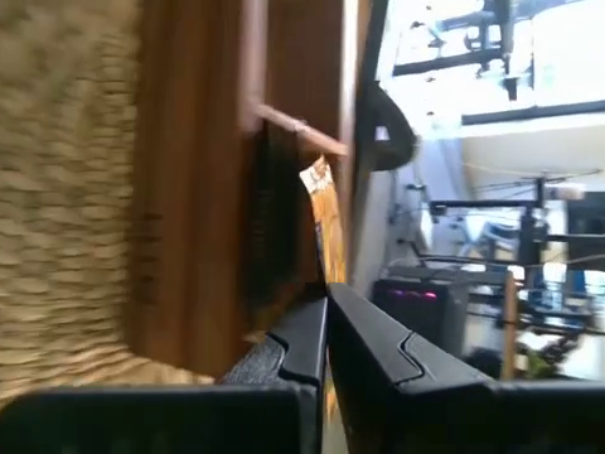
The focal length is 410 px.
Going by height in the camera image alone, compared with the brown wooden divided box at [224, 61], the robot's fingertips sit lower.
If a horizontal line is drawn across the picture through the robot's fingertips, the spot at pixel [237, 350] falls below it.
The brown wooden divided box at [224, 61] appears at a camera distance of 4.9 inches.
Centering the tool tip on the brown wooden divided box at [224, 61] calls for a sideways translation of 1.2 inches left.
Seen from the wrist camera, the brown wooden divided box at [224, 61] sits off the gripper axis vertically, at 2.4 inches up.
